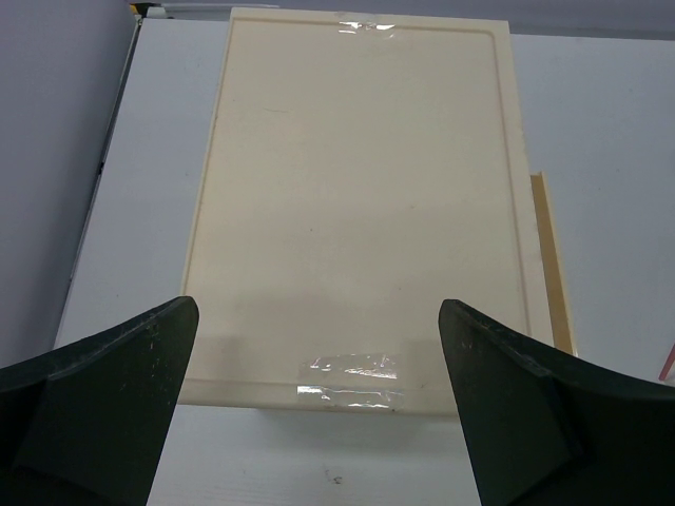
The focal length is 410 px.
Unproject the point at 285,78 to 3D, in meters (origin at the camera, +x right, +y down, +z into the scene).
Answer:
(-0.026, -0.102, 0.230)

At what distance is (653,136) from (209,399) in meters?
0.598

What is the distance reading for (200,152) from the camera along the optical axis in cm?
49.5

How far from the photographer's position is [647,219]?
1.524ft

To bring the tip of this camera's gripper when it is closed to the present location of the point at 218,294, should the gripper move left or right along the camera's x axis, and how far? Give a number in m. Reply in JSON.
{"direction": "left", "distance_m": 0.045}

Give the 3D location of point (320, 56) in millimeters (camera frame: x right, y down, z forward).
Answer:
(-7, -118, 237)

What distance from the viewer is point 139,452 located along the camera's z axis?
0.346 feet

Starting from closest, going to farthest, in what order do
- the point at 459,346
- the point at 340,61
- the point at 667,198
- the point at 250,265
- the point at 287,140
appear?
the point at 459,346 < the point at 250,265 < the point at 287,140 < the point at 340,61 < the point at 667,198

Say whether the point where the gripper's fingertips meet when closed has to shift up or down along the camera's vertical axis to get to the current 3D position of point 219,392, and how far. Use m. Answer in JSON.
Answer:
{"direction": "down", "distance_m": 0.038}

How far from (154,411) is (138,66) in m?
0.559

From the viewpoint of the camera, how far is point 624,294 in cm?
43.4

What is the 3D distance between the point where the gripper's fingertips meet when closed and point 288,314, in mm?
38

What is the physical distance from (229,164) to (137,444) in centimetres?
14.1

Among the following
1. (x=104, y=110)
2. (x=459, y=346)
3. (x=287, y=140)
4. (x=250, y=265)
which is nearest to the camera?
(x=459, y=346)

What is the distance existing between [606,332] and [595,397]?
43.4 cm

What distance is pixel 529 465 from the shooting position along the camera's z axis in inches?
3.33

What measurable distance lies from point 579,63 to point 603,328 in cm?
35.9

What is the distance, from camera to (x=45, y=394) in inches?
2.77

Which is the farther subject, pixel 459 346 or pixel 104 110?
pixel 104 110

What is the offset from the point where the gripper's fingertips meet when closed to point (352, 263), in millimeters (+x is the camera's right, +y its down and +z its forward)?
(15, -15, 44)

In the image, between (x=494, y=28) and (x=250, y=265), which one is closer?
(x=250, y=265)

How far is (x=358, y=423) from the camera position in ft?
1.278

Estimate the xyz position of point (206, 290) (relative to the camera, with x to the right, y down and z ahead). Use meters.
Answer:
(-0.056, 0.014, 0.185)

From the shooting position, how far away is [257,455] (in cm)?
37.9

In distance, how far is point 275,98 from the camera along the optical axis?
22.5cm

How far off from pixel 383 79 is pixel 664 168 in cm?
45.1

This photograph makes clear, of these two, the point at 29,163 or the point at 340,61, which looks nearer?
the point at 340,61
